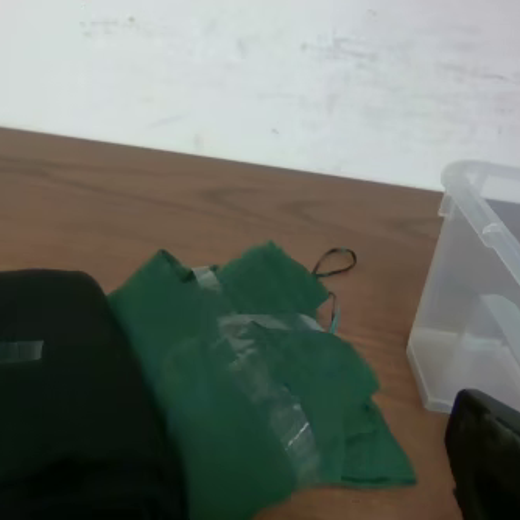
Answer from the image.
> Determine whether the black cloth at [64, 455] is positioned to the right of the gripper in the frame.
no
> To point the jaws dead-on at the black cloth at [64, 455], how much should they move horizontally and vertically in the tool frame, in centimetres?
left by 5.1 centimetres, then down by 9.1 centimetres
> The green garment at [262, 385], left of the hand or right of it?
right
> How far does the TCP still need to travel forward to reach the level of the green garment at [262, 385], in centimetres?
12.5 centimetres
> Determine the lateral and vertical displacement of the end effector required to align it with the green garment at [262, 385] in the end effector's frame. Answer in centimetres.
right by 3.4 centimetres, then down by 10.4 centimetres
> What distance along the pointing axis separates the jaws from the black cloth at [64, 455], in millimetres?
70 millimetres
